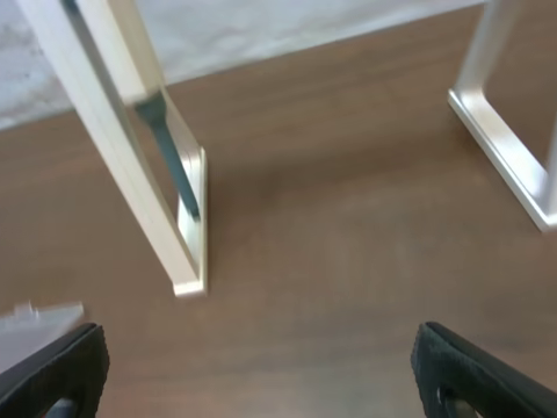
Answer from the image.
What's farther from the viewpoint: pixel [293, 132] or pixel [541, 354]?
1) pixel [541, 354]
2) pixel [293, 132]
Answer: 2)
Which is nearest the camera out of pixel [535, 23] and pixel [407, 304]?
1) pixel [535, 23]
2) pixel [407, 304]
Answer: 2)
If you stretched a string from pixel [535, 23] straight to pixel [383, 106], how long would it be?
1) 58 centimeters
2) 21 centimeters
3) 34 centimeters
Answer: 2)
